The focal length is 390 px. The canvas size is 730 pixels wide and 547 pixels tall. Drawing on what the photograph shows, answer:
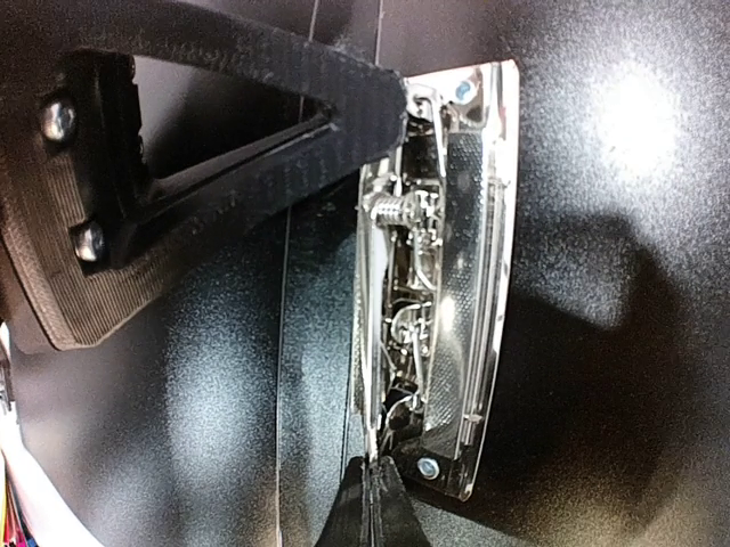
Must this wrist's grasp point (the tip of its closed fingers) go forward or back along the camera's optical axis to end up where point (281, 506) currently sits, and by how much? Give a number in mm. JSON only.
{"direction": "forward", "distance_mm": 20}

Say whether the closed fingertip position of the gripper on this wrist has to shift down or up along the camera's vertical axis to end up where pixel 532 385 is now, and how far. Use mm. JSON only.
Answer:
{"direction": "up", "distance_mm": 27}

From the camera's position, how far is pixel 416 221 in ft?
0.286

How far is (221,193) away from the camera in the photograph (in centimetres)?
7.0

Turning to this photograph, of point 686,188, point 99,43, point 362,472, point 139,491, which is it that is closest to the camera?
point 99,43

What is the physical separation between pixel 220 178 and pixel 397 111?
0.039 meters

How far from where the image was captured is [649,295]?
0.216 feet

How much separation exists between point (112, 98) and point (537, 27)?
9.7 centimetres

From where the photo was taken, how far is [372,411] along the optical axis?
94mm

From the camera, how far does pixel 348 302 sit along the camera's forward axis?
100 mm

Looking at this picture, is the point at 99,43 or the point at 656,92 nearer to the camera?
the point at 99,43

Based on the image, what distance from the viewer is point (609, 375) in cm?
7.0

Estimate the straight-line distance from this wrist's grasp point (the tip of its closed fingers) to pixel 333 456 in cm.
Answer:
1.5

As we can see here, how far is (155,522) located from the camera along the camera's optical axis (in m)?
0.157

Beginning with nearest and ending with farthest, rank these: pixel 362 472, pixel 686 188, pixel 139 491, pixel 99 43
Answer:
pixel 99 43, pixel 686 188, pixel 362 472, pixel 139 491

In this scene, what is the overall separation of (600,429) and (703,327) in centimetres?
3.2

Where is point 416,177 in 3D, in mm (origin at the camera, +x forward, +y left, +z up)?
(88, -12, 22)

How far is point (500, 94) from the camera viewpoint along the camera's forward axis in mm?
74

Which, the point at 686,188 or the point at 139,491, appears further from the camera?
the point at 139,491

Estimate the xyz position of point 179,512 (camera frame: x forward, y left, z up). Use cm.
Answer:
(14.3, 8.7, -11.2)

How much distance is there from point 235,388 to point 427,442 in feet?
0.205

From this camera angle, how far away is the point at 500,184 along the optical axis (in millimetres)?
80

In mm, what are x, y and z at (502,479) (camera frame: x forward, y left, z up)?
(82, -33, -51)

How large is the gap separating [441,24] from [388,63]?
17 mm

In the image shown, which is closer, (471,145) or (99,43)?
(99,43)

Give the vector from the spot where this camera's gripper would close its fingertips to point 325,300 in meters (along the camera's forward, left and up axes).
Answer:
(0.009, 0.012, 0.045)
